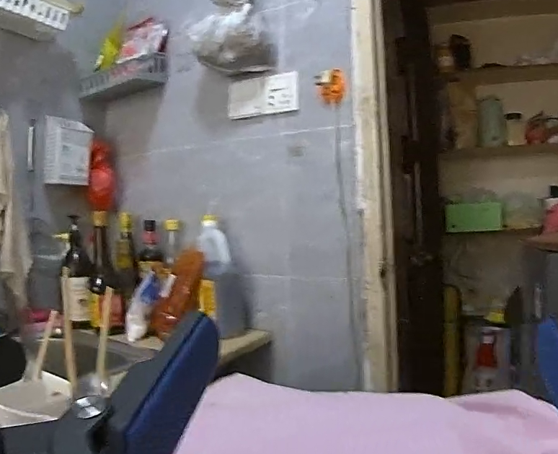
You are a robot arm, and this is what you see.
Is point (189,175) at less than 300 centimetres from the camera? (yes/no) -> Yes
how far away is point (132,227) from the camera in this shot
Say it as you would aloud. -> One hundred fourteen centimetres
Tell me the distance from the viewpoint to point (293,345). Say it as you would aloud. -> Ninety-two centimetres
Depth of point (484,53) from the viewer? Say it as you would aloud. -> One hundred eighty-eight centimetres
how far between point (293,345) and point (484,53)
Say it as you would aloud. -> One hundred seventy-five centimetres
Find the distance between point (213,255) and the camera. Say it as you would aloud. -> Ninety-one centimetres
